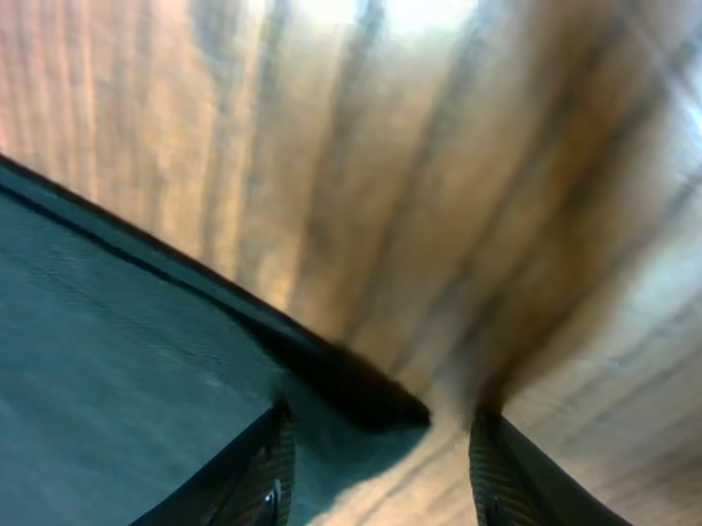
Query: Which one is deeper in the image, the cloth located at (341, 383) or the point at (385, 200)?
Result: cloth located at (341, 383)
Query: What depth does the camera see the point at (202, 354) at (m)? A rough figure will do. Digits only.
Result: 0.10
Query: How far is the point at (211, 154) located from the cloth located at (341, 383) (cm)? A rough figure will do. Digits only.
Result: 5
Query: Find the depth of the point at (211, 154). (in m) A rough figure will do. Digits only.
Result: 0.07
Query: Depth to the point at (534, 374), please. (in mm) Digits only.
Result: 82
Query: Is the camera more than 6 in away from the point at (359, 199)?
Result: No.
